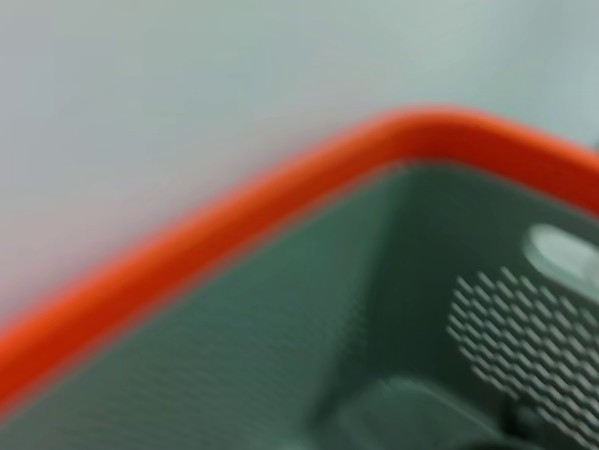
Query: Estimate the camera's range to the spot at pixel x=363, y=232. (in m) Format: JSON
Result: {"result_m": 0.299}
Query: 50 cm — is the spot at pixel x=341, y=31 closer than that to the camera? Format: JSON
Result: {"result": true}
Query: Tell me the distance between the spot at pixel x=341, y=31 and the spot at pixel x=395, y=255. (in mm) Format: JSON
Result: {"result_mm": 122}
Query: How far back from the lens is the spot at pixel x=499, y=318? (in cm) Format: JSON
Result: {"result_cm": 31.1}
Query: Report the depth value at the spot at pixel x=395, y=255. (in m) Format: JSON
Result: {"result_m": 0.317}
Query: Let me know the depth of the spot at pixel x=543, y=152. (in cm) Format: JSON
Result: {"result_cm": 24.6}
